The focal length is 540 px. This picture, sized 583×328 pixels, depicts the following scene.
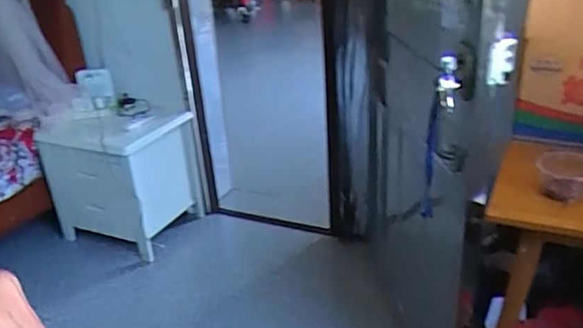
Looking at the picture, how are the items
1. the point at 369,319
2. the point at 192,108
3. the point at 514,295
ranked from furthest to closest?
the point at 192,108, the point at 369,319, the point at 514,295

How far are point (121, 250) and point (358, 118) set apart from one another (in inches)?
53.49

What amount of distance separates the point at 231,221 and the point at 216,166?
30.2 centimetres

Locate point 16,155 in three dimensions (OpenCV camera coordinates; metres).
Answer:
(-0.962, -0.029, 1.878)

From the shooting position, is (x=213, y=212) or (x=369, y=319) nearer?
(x=369, y=319)

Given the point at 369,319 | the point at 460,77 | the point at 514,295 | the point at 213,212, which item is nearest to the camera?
the point at 460,77

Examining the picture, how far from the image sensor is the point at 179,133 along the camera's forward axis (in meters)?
2.04

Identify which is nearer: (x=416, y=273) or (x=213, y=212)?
(x=416, y=273)

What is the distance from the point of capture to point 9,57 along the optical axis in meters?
1.78

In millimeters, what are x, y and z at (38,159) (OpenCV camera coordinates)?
(-915, -15, 1940)

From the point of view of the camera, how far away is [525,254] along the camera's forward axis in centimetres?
117.2

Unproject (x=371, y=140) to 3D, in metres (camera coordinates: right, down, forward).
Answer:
(0.369, -0.106, 2.515)

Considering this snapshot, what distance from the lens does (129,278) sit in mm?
1978

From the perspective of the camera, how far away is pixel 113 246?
6.704 ft

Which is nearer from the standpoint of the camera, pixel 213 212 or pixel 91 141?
pixel 91 141

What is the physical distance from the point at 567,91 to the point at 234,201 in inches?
59.87

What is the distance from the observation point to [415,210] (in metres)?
2.13

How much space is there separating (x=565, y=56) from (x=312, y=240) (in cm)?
111.4

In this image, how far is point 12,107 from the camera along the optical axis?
190.5 cm

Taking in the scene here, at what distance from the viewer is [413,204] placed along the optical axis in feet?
7.01

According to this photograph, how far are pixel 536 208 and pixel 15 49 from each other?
1.61 m

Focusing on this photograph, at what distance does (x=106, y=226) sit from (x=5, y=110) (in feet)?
1.78

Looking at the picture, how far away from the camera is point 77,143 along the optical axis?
1.83 meters
